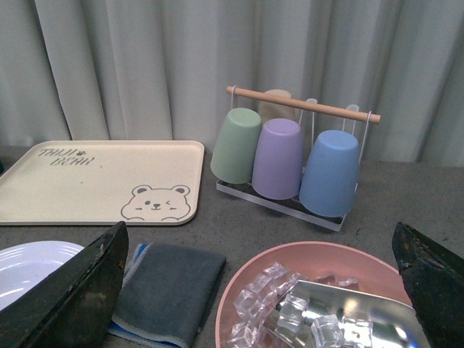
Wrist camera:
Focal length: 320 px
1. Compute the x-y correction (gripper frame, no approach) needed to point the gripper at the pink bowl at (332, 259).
Right 10.5cm; down 20.0cm.
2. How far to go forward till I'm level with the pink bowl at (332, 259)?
About 17.1cm.
